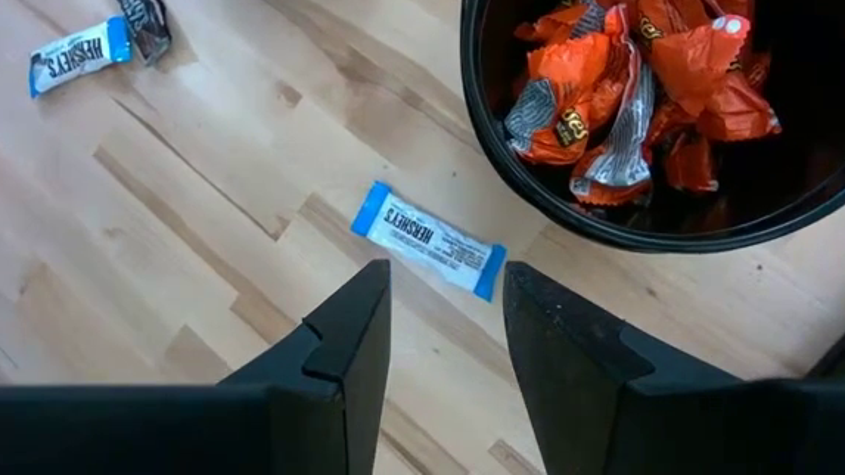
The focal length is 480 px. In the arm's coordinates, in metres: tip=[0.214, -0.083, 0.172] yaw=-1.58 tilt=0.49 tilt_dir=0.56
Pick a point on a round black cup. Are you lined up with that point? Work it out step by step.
Round black cup: pixel (794, 173)
Going straight down, the gripper lands at: (516, 251)
Offset right in the image ~ 0.111 m
Offset up in the image ~ 0.034 m
Image right, in the arm's axes = (cos(yaw), sin(yaw)) = (cos(-1.58), sin(-1.58)) = (-0.009, -1.000)
Image up, in the arm's axes = (-sin(yaw), cos(yaw)) = (1.000, -0.009)
Move = offset right * image right + offset up * image up = 0.111 * (-0.009, -1.000) + 0.034 * (1.000, -0.009) = (0.033, -0.111) m
Goal = tip + move = (0.214, -0.083) + (0.033, -0.111) = (0.247, -0.194) m
Distance to move = sqrt(0.033**2 + (-0.111)**2) = 0.116 m
Lined up (within 0.02 m)? 0.116 >= 0.02, so no
